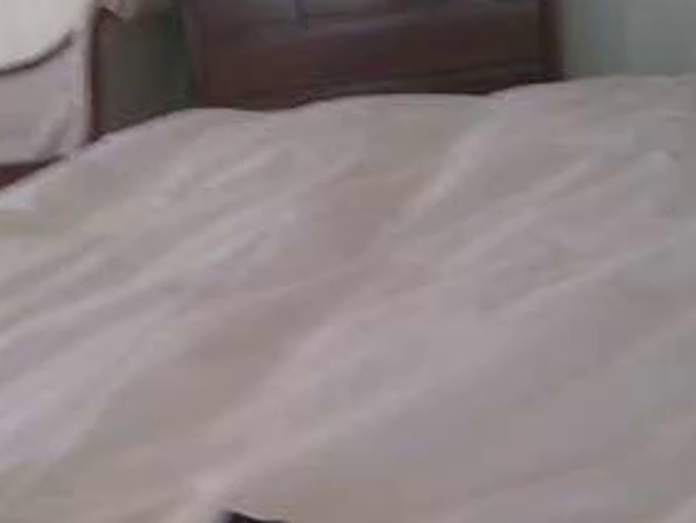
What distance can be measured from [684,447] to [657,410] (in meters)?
0.032

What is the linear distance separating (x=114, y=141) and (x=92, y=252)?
1.957 feet

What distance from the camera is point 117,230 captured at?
0.968 meters

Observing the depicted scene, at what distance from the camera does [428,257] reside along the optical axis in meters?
0.716

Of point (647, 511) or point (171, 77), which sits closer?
point (647, 511)

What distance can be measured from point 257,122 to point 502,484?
3.537 feet

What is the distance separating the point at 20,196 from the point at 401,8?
1.954 m

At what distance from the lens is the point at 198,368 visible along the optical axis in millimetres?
558

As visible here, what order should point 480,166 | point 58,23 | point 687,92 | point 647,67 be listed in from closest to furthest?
1. point 480,166
2. point 687,92
3. point 647,67
4. point 58,23

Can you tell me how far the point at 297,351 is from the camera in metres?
0.573

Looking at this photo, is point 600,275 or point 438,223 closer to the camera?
point 600,275

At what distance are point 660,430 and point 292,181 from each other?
0.598m

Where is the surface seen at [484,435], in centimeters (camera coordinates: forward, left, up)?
(44.9, -6.4, -8.2)

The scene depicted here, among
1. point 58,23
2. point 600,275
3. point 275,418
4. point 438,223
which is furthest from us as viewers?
point 58,23

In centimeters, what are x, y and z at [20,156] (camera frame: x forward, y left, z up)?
(320.8, 108.3, 34.5)

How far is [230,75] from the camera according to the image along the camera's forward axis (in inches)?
122.58

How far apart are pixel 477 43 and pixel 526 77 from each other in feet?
0.574

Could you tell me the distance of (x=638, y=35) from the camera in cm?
325.9

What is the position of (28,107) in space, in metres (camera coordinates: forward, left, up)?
(3.681, 1.208, 0.580)

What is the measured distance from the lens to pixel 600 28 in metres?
3.281

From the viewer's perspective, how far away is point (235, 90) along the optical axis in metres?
3.122

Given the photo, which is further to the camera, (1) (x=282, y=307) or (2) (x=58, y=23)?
(2) (x=58, y=23)

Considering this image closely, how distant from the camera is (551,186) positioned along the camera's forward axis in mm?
863
